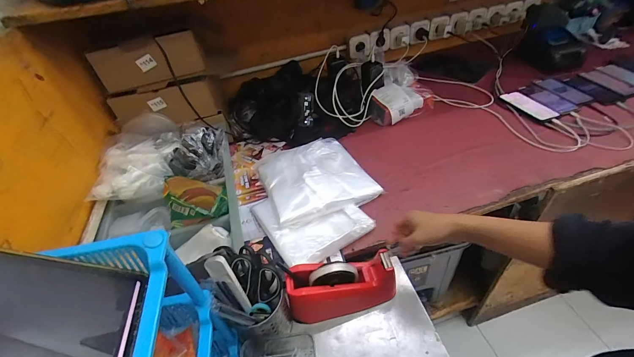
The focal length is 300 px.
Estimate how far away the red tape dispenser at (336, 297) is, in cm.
55.2
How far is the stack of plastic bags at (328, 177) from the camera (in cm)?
76.1
